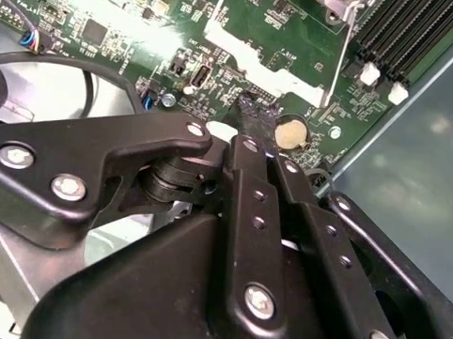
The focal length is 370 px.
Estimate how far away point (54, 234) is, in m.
0.07
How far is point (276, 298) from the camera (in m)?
0.07
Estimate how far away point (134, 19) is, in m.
0.19
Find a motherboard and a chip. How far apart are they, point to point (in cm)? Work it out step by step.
Motherboard: pixel (320, 21), depth ≈ 19.1 cm
Chip: pixel (94, 32), depth ≈ 19.5 cm
Difference across the image ≈ 11.7 cm
Depth difference = 19.5 − 19.1 = 0.4 cm
Distance = √(difference across the image² + depth difference²) = √(11.7² + 0.4²) = 11.7 cm
